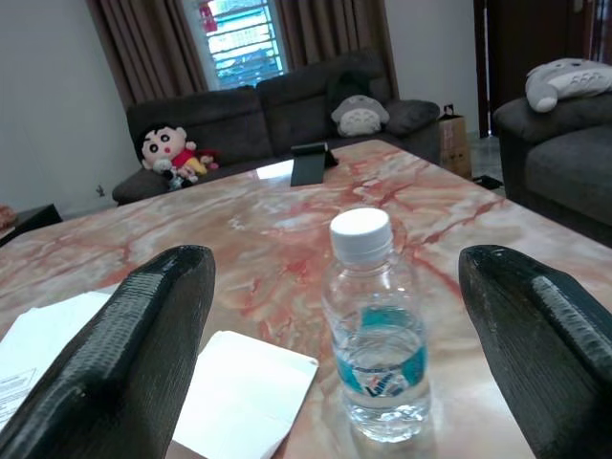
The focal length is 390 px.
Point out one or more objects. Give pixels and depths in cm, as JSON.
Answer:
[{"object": "white folded card", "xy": [243, 397], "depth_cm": 26.2}, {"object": "bottle", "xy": [376, 331], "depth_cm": 19.5}]

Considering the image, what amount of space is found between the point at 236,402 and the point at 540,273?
23.0 centimetres

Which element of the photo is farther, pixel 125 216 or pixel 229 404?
pixel 125 216

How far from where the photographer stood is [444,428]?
0.743ft

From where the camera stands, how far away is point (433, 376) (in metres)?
0.261

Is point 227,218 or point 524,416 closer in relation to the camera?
point 524,416

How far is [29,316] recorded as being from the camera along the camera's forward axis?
38.5cm

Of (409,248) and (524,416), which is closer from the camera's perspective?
(524,416)

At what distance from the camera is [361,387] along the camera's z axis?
0.208m

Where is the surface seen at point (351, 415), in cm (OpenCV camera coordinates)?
(2.7, 11.1, 23.2)

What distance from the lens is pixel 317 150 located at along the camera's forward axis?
72.7 cm

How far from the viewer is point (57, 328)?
0.356m

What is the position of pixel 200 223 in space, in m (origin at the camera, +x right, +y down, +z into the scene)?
(-0.181, -0.014, 0.654)

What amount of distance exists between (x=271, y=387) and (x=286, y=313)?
3.91 inches

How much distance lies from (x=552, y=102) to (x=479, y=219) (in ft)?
4.129

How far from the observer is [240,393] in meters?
0.265

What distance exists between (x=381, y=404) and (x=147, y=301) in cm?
17.9

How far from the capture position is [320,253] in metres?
0.454
